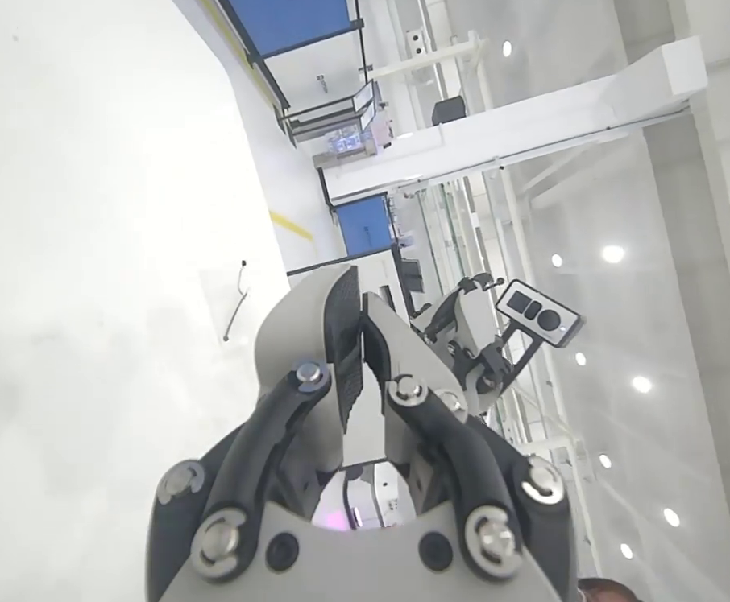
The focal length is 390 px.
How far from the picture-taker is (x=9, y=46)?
20.9 cm

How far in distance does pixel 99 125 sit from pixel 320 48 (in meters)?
3.457

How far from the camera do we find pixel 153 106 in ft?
1.147

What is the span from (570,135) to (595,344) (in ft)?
7.711

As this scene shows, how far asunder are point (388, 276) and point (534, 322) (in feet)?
2.848

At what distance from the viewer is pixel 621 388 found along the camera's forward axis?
13.074 feet

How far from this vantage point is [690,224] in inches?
116.92

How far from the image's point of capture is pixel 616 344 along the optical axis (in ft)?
12.917

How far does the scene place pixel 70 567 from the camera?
172 mm

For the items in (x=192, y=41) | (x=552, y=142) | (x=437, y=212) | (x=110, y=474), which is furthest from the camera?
(x=437, y=212)

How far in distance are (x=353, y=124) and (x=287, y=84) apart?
2.598 feet

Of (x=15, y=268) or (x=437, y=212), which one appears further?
(x=437, y=212)

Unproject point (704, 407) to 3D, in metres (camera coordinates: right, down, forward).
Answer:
(2.962, 0.923, 3.160)

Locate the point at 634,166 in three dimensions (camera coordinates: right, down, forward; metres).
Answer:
(2.495, -1.258, 3.336)

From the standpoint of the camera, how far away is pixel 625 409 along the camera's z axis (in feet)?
13.130

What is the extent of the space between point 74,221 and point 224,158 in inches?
11.94

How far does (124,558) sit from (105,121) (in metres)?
0.302

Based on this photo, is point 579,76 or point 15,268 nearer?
point 15,268

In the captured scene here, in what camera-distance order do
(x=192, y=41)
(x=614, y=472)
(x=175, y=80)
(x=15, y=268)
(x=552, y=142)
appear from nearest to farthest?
(x=15, y=268)
(x=175, y=80)
(x=192, y=41)
(x=552, y=142)
(x=614, y=472)

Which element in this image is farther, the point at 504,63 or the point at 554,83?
the point at 504,63

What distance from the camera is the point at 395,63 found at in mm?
4785

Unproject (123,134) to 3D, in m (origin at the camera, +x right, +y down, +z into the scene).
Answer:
(-0.203, -0.140, 0.298)

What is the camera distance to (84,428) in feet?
0.655
